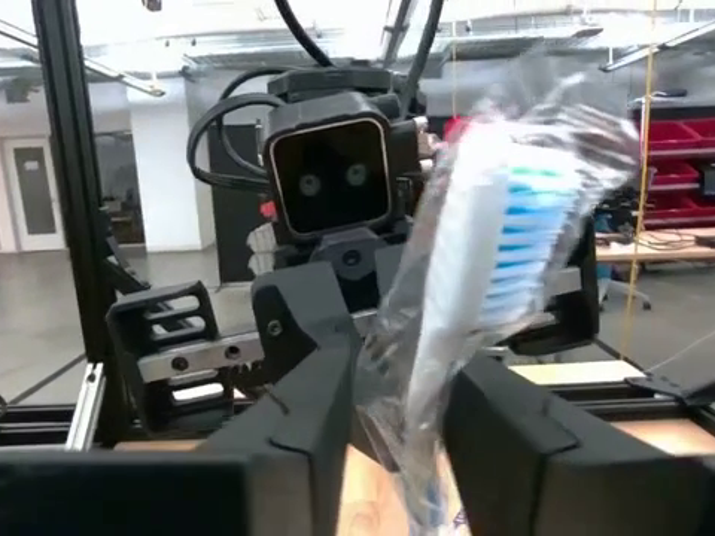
- extra camera distance the surface at [679, 368] compared to the surface at [453, 246]: 2.6 meters
- extra camera distance the surface at [237, 250] compared to the surface at [526, 453]: 4.3 meters
- extra camera distance the surface at [20, 70] compared to the surface at [300, 78]: 4.5 meters
- the surface at [453, 246] ↔ the surface at [535, 30] distance: 5.3 meters
- camera-to-surface at [535, 30] distance: 4.6 meters
- 3D dist the surface at [679, 368] to the surface at [237, 250]: 3.4 meters
